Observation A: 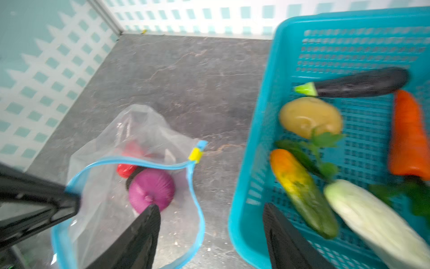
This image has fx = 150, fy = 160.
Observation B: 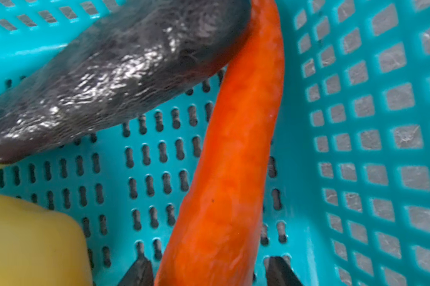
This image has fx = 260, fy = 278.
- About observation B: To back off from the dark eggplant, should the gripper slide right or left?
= right
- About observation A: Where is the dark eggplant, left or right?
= right
